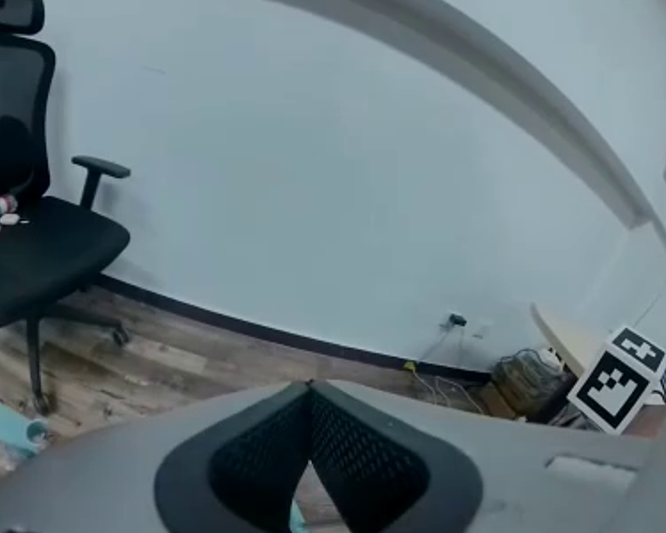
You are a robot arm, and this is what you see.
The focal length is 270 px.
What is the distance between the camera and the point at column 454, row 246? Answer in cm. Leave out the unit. 113.9
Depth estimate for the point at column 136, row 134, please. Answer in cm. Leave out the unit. 77.3
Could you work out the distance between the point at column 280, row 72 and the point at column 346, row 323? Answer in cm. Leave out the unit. 108.0
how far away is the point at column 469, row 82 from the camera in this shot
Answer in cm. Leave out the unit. 82.0
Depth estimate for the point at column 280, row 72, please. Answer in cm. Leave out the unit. 74.9
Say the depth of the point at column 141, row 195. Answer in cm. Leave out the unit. 88.1
